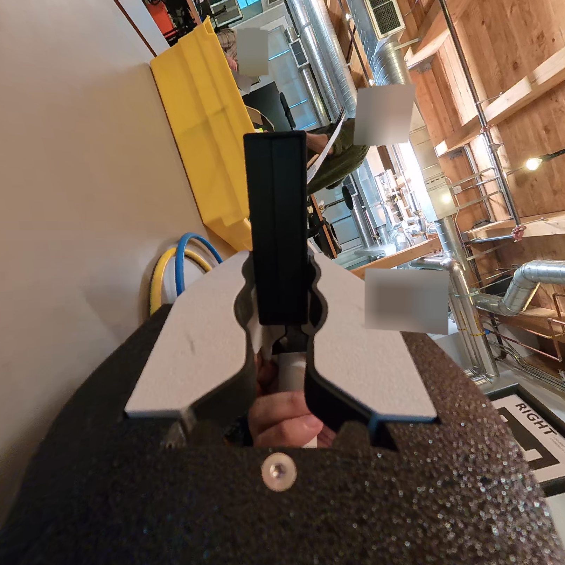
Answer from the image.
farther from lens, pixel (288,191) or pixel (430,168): pixel (430,168)
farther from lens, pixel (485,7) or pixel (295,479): pixel (485,7)
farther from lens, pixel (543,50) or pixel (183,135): pixel (543,50)
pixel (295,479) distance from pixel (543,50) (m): 3.945
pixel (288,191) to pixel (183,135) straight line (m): 0.329
